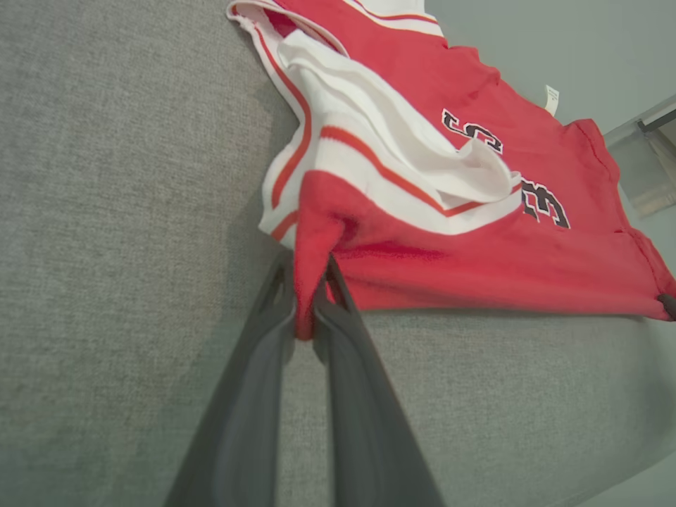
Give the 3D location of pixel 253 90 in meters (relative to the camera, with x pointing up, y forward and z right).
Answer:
(0.079, 0.159, -0.040)

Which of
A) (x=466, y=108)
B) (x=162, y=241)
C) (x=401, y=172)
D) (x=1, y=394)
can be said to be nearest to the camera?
(x=1, y=394)

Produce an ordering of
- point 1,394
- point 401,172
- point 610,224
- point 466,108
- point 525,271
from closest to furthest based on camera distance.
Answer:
point 1,394 < point 401,172 < point 525,271 < point 466,108 < point 610,224

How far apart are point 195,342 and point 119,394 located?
1.06 inches

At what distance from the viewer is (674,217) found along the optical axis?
3151mm

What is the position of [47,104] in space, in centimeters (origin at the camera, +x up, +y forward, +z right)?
(5.2, 10.3, -10.0)

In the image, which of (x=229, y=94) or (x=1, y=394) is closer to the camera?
(x=1, y=394)

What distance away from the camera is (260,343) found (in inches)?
2.72

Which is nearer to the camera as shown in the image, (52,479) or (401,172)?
(52,479)

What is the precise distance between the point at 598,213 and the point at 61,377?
1.464ft

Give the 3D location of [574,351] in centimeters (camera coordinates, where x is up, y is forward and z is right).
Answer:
(-6.9, 26.2, 16.5)

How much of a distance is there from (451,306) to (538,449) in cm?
10.7

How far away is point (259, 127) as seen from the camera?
0.154 m

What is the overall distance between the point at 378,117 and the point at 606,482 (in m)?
0.304

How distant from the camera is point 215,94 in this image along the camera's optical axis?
14.5cm

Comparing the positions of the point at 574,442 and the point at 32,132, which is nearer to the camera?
the point at 32,132

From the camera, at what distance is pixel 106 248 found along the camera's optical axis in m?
0.104

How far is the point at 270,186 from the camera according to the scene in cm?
13.8

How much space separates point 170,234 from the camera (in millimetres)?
117

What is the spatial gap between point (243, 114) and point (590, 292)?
27.9 centimetres

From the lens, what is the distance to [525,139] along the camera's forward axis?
325 mm

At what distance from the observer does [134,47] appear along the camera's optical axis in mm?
130

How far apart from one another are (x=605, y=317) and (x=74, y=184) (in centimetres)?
37.8
